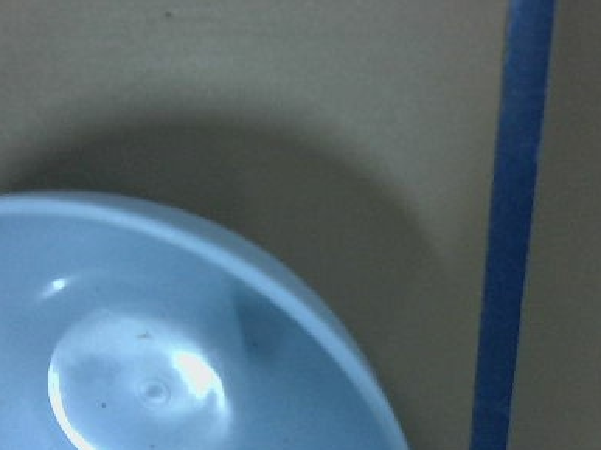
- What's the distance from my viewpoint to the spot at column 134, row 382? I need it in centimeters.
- about 18.0 cm
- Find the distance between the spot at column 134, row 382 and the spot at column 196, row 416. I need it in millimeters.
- about 18 mm
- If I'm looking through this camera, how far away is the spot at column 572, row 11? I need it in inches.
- about 6.0 in
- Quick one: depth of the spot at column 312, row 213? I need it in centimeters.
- about 16.8 cm
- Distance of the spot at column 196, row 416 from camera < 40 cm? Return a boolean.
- true
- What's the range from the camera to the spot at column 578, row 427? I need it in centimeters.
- about 17.8 cm
